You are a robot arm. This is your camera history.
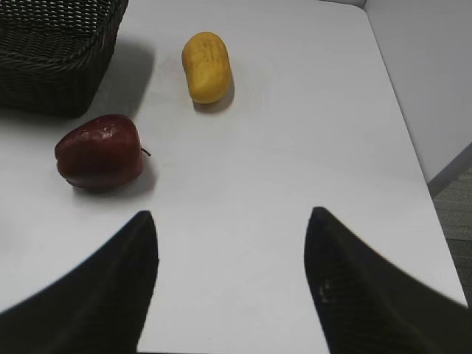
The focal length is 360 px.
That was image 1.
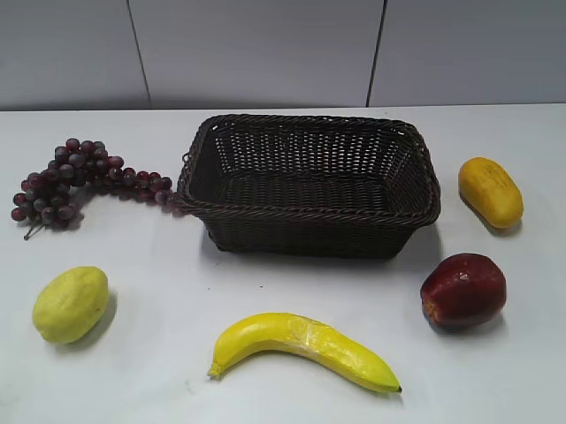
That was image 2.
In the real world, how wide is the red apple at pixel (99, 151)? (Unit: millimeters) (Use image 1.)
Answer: 80 millimeters.
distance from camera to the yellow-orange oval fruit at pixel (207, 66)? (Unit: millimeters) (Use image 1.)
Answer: 453 millimeters.
